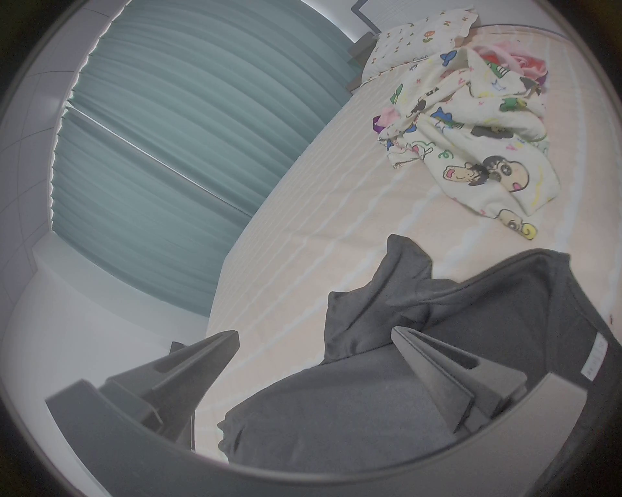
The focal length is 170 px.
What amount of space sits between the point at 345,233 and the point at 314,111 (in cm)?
131.1

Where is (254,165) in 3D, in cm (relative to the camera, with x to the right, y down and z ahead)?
(-44.1, -65.6, 120.2)

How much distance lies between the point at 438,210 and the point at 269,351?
354 mm

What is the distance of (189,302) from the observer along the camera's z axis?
1871mm

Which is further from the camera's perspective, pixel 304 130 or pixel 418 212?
pixel 304 130

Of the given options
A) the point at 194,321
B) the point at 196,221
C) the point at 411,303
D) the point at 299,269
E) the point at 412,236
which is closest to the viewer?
the point at 411,303

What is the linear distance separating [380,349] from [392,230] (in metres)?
0.145

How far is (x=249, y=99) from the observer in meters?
0.918

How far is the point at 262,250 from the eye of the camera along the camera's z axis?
1.939 ft

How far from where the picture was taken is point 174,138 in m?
0.894

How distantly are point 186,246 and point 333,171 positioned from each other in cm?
169.1

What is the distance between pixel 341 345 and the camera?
176 millimetres

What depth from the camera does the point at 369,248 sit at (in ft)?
0.744

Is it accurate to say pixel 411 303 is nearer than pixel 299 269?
Yes

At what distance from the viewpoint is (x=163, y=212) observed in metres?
1.218

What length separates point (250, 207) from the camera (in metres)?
1.388

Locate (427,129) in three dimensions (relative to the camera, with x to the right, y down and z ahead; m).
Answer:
(0.155, -0.158, 0.165)

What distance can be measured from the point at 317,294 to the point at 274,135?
1299 millimetres

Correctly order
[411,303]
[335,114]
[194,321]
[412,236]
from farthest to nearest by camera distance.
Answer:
1. [194,321]
2. [335,114]
3. [412,236]
4. [411,303]

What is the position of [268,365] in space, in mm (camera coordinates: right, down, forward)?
(-79, 216, 267)

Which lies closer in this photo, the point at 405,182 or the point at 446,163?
the point at 446,163

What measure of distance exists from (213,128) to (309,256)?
1.307 meters

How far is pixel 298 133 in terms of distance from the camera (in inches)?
45.22
